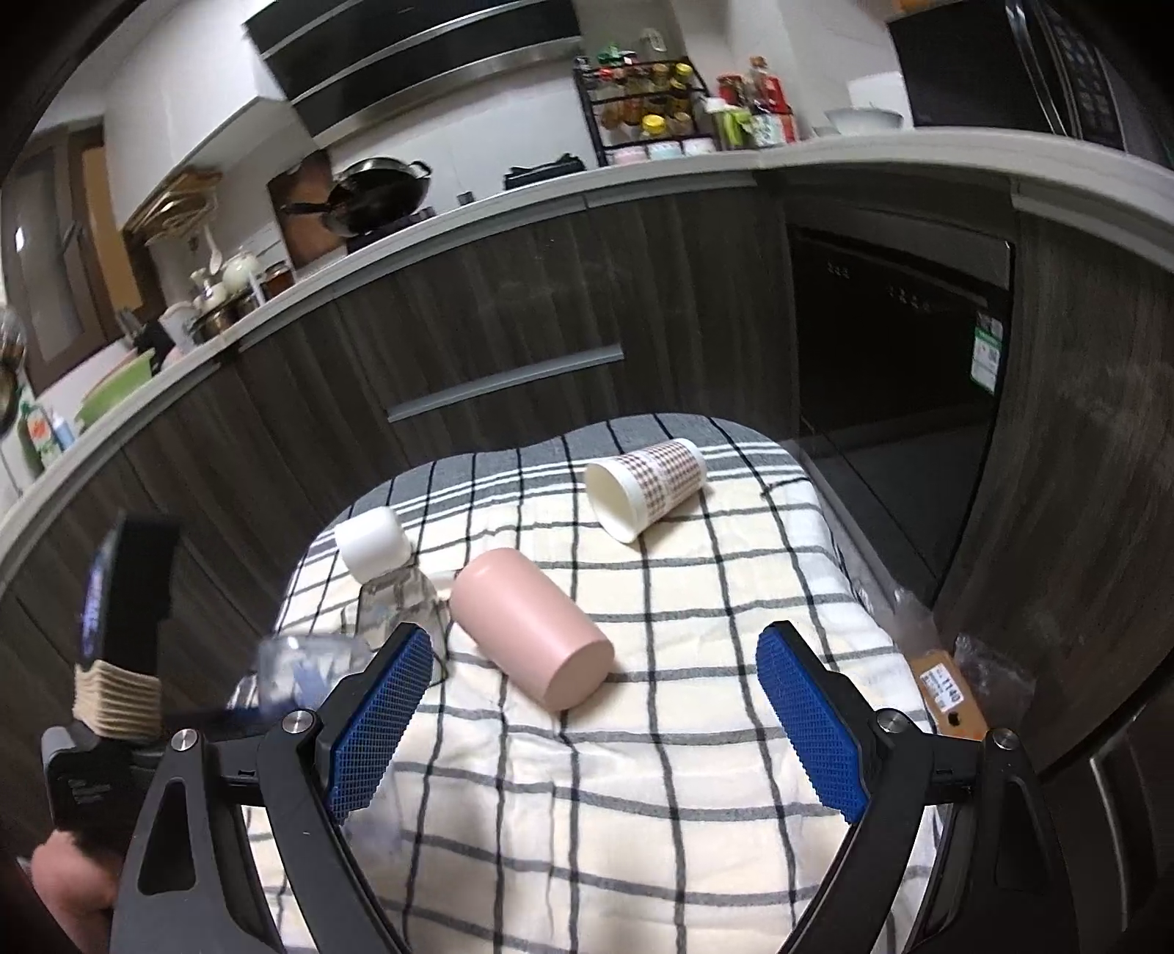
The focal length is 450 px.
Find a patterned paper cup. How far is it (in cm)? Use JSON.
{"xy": [633, 488], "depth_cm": 35.8}
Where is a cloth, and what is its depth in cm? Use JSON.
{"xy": [658, 816], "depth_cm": 20.8}
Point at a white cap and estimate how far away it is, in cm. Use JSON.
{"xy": [373, 541], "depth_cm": 40.4}
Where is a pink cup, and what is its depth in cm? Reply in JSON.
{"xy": [507, 604], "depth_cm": 28.4}
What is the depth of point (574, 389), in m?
1.02
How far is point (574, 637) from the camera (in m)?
0.26
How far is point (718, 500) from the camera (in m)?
0.41
